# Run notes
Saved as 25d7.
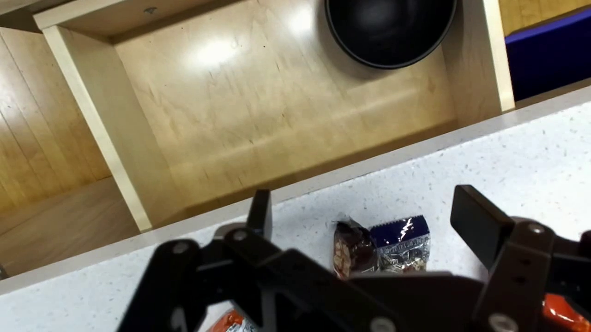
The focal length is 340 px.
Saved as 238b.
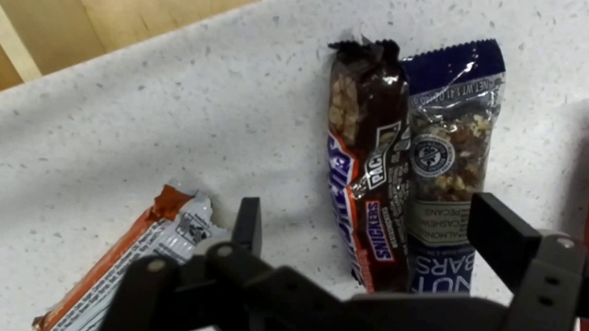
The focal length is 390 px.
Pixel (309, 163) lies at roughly 7 in from the camera.
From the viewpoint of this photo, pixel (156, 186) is 8 in away.
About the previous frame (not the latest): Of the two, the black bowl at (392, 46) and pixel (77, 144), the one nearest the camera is the black bowl at (392, 46).
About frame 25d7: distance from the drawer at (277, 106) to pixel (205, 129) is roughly 3 in
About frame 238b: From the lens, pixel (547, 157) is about 7 in away.
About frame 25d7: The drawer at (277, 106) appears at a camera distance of 15 in.
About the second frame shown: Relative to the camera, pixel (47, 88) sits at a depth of 7 in.
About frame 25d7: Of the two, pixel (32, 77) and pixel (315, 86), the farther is pixel (32, 77).
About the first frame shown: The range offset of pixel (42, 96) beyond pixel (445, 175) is 31 in.
